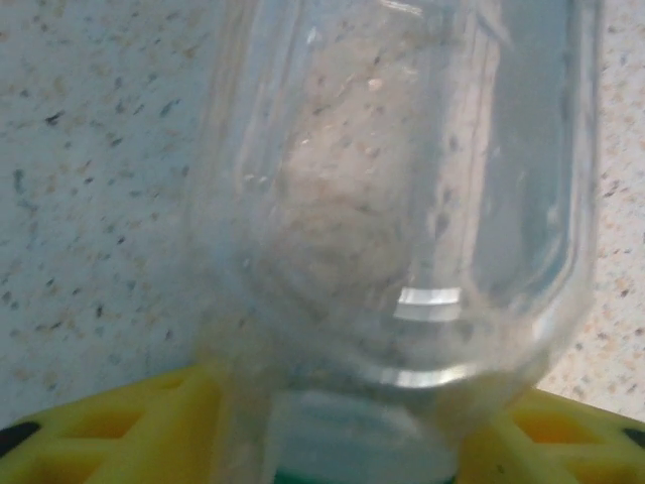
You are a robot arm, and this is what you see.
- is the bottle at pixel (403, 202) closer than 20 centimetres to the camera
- yes
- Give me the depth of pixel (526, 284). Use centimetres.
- approx. 10.2 centimetres
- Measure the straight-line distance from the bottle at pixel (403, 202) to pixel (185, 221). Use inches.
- approx. 2.2 inches
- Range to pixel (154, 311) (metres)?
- approx. 0.097 metres
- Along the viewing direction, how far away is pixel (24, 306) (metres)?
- approx. 0.096 metres
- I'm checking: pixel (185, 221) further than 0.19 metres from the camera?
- no
